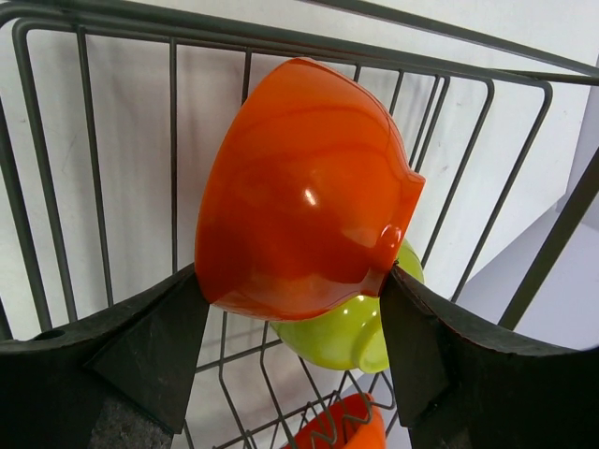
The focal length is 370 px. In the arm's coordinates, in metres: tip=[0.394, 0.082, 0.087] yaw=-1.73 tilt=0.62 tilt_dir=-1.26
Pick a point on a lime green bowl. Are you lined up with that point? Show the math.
Lime green bowl: at (350, 327)
Going straight down, the gripper lands at: (225, 191)
Gap right in the picture ≈ -0.018 m (measured in the arm's xy plane; from this camera angle, the point appears right of the landing spot)
Gap up in the picture ≈ 0.035 m (measured in the arm's xy plane; from this camera angle, the point appears below the landing spot)
Picture right, in the arm's axes = (cos(yaw), sin(yaw)) = (cos(-1.73), sin(-1.73)) = (-0.159, -0.987)
Picture up, in the arm's axes = (-sin(yaw), cos(yaw)) = (0.987, -0.159)
Move = gap right · picture right + gap up · picture up = -0.018 · (-0.159, -0.987) + 0.035 · (0.987, -0.159) = (0.037, 0.012) m
Target = tip + move = (0.394, 0.082) + (0.037, 0.012) = (0.431, 0.094) m
Length of the move = √(0.037² + 0.012²) = 0.039 m
Lined up (within 0.02 m)? 0.039 ≥ 0.02, so no
